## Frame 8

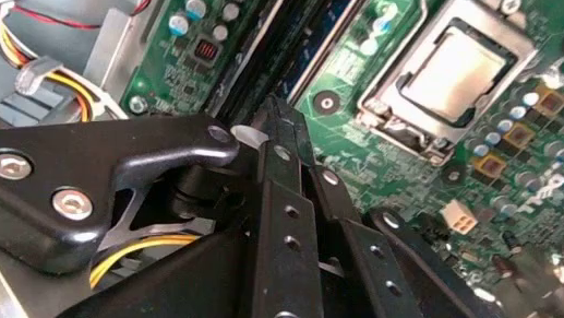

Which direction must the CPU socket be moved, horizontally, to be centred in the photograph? Left.
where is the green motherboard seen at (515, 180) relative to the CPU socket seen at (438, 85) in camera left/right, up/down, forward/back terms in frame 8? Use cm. Right by 5.2 cm, down by 4.3 cm, forward by 2.9 cm.
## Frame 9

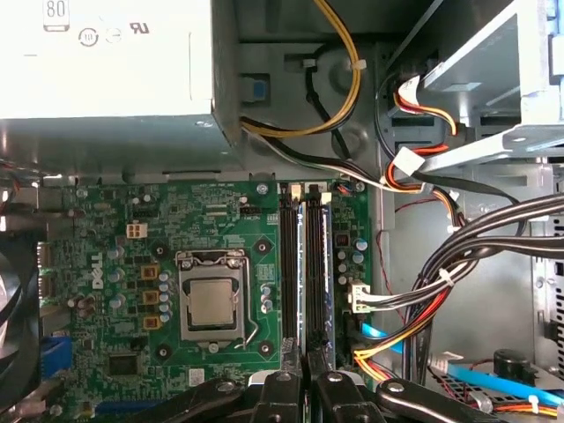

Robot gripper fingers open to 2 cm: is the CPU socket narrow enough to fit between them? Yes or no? No.
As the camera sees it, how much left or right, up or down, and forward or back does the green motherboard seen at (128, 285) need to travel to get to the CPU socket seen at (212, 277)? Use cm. Right by 6.3 cm, up by 0.7 cm, back by 0.2 cm.
